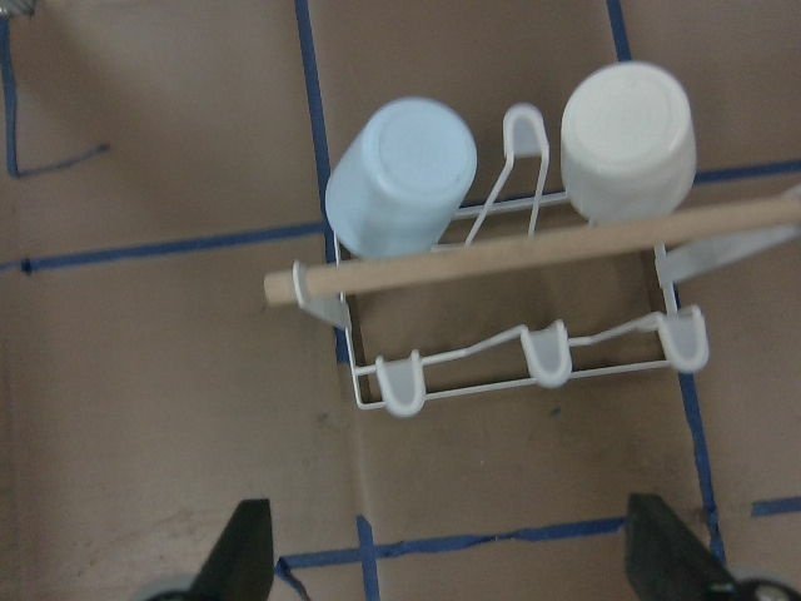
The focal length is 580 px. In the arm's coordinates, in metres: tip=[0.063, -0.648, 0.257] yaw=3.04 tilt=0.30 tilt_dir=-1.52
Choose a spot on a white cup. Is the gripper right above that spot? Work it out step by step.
White cup: pixel (402, 180)
Going straight down, the gripper lands at: (440, 449)
Offset right in the image ≈ -0.014 m
Offset up in the image ≈ 0.131 m
Image right, in the arm's axes = (cos(yaw), sin(yaw)) = (cos(3.04), sin(3.04)) = (-0.995, 0.101)
Image up, in the arm's axes = (-sin(yaw), cos(yaw)) = (-0.101, -0.995)
Move = offset right × image right + offset up × image up = -0.014 × (-0.995, 0.101) + 0.131 × (-0.101, -0.995) = (0.001, -0.132) m
Goal = tip + move = (0.063, -0.648) + (0.001, -0.132) = (0.064, -0.780) m
Distance to move = √(0.001² + (-0.132)²) = 0.132 m
Lined up (within 0.02 m)? 0.132 ≥ 0.02, so no
